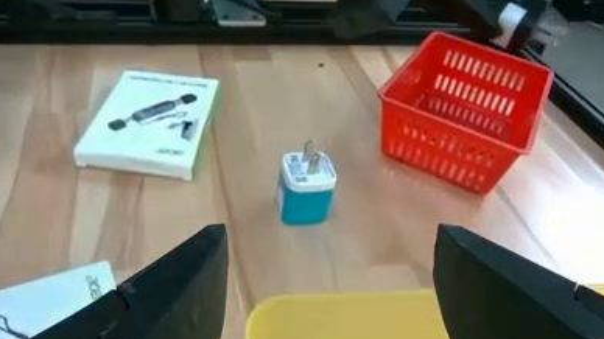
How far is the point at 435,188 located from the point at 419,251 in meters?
0.069

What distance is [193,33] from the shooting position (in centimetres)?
49.4

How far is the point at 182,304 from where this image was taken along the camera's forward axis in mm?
73

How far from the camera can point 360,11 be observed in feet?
0.955

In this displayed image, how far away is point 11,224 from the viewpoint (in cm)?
30.6

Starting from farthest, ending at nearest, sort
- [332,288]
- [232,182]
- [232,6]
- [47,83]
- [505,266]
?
[232,6] → [47,83] → [232,182] → [332,288] → [505,266]

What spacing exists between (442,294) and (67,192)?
0.295 m

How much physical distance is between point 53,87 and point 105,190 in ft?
0.443

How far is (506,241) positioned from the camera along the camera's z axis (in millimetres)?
357

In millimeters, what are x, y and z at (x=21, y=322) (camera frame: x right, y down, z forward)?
(-136, 74, 242)

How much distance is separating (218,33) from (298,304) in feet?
1.165

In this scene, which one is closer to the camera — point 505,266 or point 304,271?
point 505,266

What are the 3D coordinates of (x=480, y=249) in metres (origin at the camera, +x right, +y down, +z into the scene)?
(0.032, 0.014, 0.091)

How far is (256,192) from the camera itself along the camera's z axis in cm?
35.8

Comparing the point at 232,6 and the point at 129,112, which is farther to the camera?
the point at 232,6

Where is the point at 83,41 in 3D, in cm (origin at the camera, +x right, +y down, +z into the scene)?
(-20.7, -12.2, 47.1)

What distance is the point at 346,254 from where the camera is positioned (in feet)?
1.079

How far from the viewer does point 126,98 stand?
1.296ft

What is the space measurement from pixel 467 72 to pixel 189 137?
0.267m

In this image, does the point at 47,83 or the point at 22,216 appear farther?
the point at 47,83

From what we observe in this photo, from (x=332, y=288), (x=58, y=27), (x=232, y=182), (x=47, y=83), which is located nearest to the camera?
(x=332, y=288)

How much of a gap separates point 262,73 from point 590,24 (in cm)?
315.2

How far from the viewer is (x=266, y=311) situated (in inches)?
8.25
